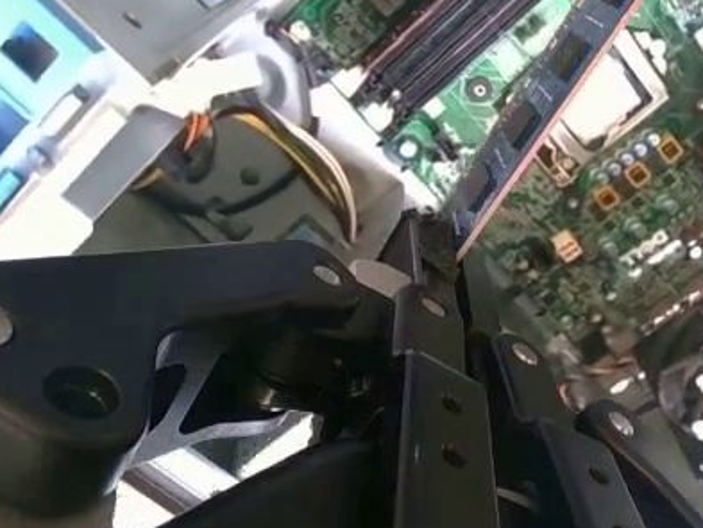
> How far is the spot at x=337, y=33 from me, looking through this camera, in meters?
Approximately 0.324 meters.
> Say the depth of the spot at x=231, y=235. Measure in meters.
Approximately 0.384 meters.
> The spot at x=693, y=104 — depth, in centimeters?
Approximately 32.7 centimeters.
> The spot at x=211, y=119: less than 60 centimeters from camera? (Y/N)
Y.
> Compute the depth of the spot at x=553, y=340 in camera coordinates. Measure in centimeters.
Approximately 39.3 centimeters.
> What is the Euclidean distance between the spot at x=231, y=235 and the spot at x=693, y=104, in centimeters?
Approximately 24.1 centimeters.
